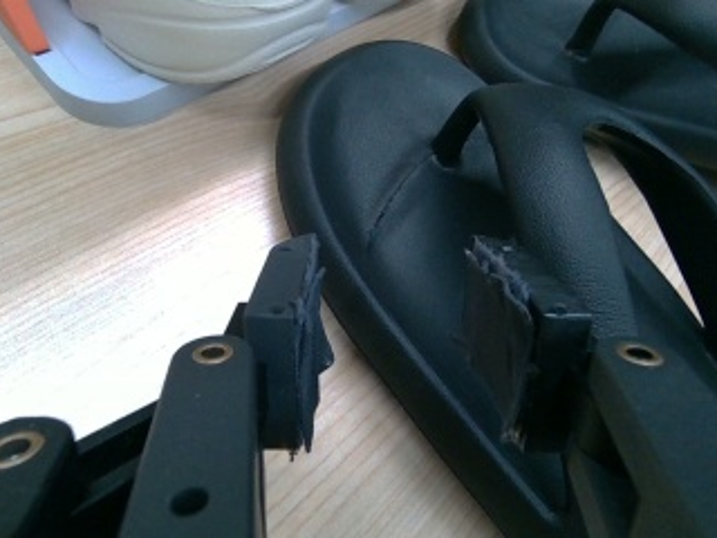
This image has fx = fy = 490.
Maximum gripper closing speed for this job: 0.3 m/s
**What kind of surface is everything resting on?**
A light wood-grain surface

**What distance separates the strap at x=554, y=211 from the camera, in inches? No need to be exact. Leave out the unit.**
5

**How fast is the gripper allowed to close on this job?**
The gripper may close at up to 0.3 m/s.

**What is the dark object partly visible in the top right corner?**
A black flip-flop

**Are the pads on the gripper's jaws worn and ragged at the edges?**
Yes, they look ragged

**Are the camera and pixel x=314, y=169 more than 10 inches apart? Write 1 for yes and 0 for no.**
0

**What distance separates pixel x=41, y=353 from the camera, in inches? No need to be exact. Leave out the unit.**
5

